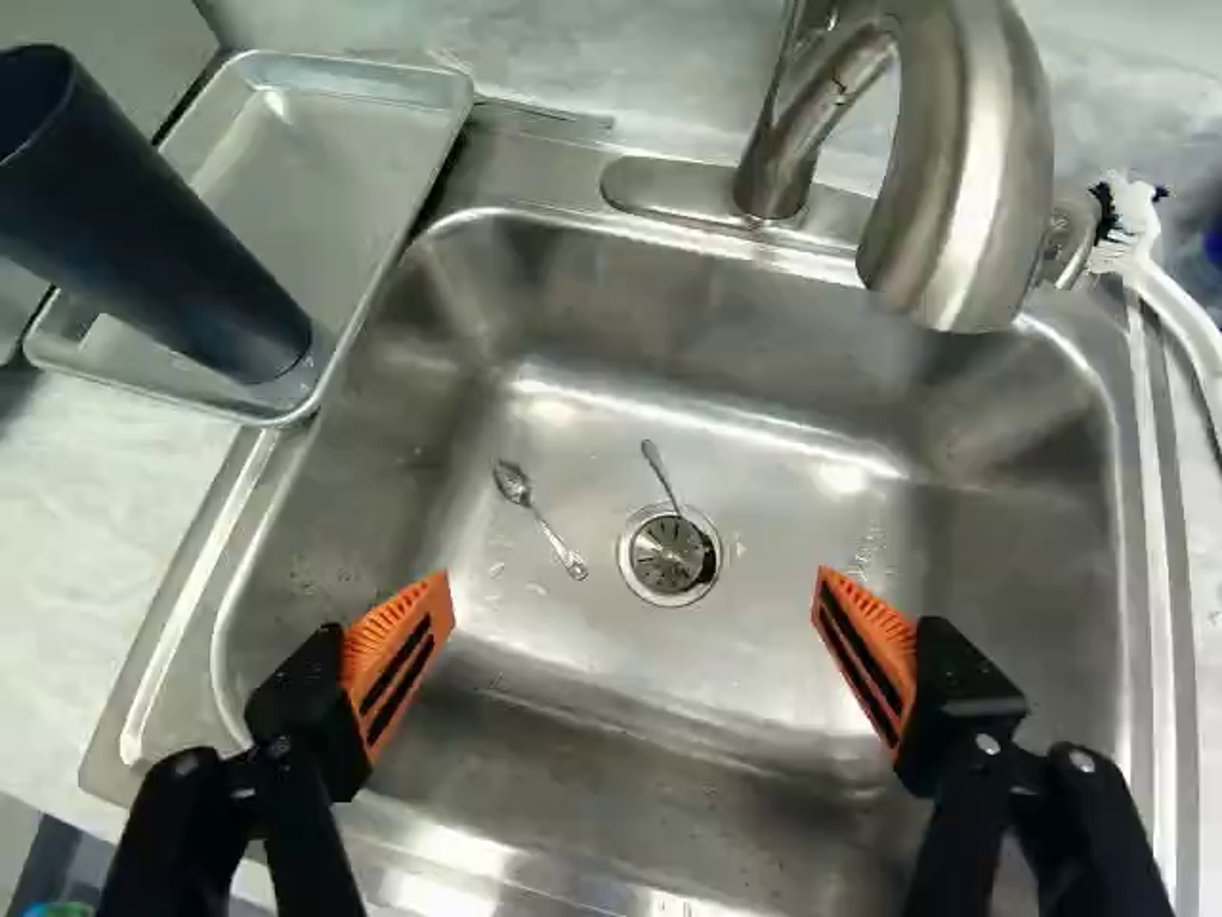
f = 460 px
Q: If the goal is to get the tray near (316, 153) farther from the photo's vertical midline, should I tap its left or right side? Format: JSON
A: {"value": "right"}
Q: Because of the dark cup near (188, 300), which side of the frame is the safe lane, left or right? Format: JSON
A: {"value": "right"}
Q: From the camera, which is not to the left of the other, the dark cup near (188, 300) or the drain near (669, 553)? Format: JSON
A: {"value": "the drain"}
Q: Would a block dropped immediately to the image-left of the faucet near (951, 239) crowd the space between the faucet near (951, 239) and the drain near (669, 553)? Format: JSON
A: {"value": "yes"}
